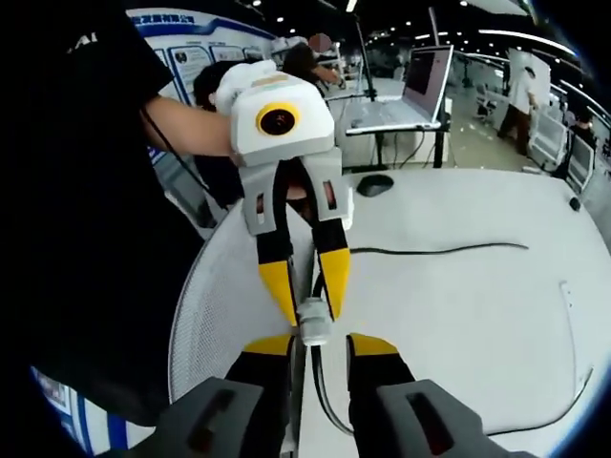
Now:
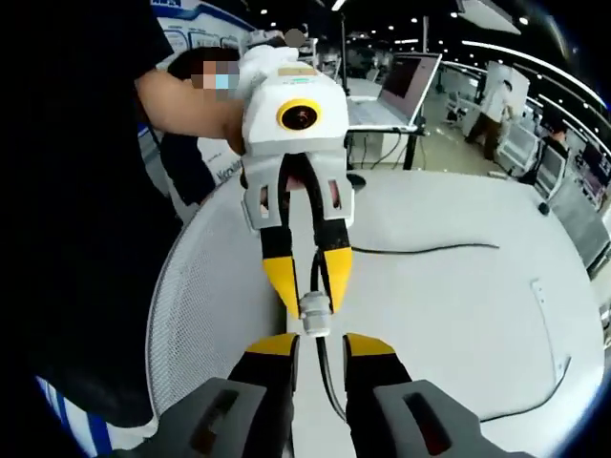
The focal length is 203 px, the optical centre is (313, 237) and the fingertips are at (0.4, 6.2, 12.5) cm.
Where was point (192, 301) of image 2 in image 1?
[216, 306]
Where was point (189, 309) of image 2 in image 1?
[213, 313]
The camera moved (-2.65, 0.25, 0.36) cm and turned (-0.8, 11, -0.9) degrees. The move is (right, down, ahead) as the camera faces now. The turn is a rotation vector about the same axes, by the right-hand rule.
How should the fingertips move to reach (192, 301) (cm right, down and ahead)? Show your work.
Match in image 1: (216, 306)
Lens distortion: too large to triangulate
Estimated depth: about 21.3 cm
Right of the camera: about -15.3 cm
Down from the camera: about 8.1 cm
Offset = (right, down, depth) - fingertips = (-15.3, 8.1, 21.3) - (0.4, 6.2, 12.5) = (-15.7, 1.9, 8.8) cm
Between the fingers? no
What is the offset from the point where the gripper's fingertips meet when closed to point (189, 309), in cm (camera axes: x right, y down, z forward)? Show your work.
Match in image 1: (213, 313)
Lens distortion: too large to triangulate
Estimated depth: about 20.5 cm
Right of the camera: about -15.3 cm
Down from the camera: about 8.9 cm
Offset = (right, down, depth) - fingertips = (-15.3, 8.9, 20.5) - (0.4, 6.2, 12.5) = (-15.7, 2.7, 8.0) cm
Between the fingers? no
